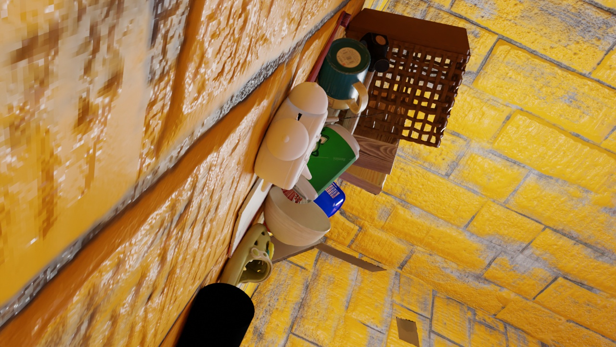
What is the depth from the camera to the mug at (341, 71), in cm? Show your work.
Edges: (343, 37), (343, 109)
True size parallel to the image plane ≈ 12.7 cm
Apparent size = 109 - 37 = 72 px
Focal length ≈ 440 px
Distance = focal length × true size / apparent size = 440 × 12.7 / 72 = 77.6 cm
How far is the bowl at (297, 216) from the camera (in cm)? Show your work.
Edges: (264, 201), (330, 229)
True size parallel to the image plane ≈ 14.8 cm
Apparent size = √((330 - 264)² + (229 - 201)²) = 72 px
Distance = focal length × true size / apparent size = 440 × 14.8 / 72 = 90.4 cm
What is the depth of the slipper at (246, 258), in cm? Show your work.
Edges: (262, 224), (224, 283)
True size parallel to the image plane ≈ 13.5 cm
Apparent size = √((262 - 224)² + (283 - 224)²) = 70 px
Distance = focal length × true size / apparent size = 440 × 13.5 / 70 = 84.9 cm
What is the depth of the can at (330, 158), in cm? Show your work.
Edges: (292, 189), (350, 133)
True size parallel to the image plane ≈ 15.2 cm
Apparent size = √((350 - 292)² + (189 - 133)²) = 81 px
Distance = focal length × true size / apparent size = 440 × 15.2 / 81 = 82.6 cm
